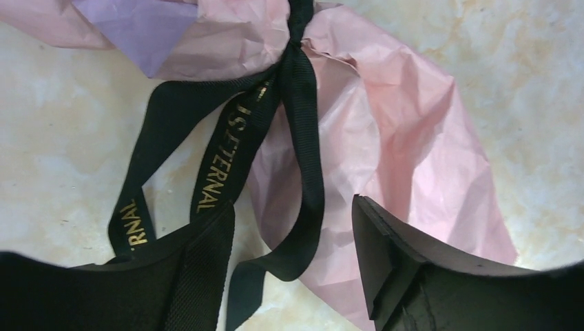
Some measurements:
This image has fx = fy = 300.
Of the two upright gridlines in a rule-of-thirds overlay, which one, right or left, is more distant from the black ribbon at column 183, row 101? Return JSON.

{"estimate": "right"}

Rotating the image by a full turn, which half holds the pink paper at column 402, row 153, right or left? Return JSON.

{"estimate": "right"}

To separate the black ribbon at column 183, row 101 from the gripper, is it good advice to move the black ribbon at column 183, row 101 toward the camera image's right? Return JSON.

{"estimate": "no"}

